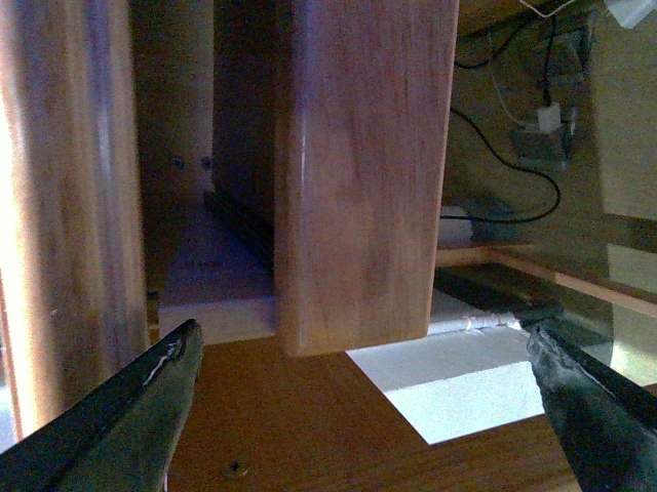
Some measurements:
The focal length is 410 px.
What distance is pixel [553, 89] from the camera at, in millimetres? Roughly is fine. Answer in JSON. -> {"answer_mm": 807}
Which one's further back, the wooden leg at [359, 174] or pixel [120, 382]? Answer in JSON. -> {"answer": "wooden leg at [359, 174]"}
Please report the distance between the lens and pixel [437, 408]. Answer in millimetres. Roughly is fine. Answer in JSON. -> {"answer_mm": 583}
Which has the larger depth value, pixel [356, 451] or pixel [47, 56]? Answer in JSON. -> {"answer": "pixel [356, 451]"}
